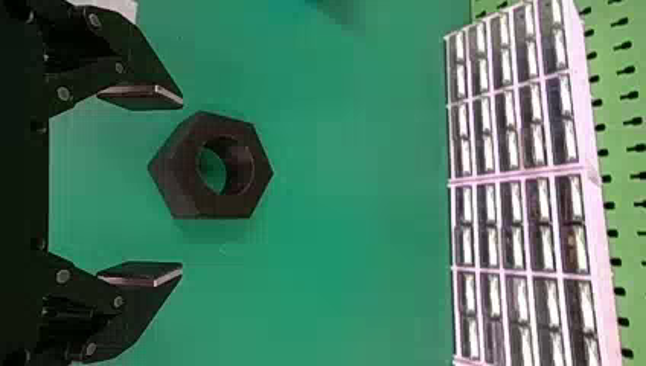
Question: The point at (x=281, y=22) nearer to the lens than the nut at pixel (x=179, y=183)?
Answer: no

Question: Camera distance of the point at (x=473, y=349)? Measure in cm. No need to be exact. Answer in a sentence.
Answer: From the viewpoint of this photo, the point at (x=473, y=349) is 58 centimetres away.

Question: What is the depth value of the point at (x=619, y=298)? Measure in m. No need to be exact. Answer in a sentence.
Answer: The distance from the camera to the point at (x=619, y=298) is 0.57 metres.

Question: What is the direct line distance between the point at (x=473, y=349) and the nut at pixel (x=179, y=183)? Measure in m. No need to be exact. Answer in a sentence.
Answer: A straight line from the point at (x=473, y=349) to the nut at pixel (x=179, y=183) would be 0.58 metres long.

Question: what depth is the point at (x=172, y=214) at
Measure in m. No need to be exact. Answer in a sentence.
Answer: From where the picture was taken, the point at (x=172, y=214) is about 0.28 metres away.

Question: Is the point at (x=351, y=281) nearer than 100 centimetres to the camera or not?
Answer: yes

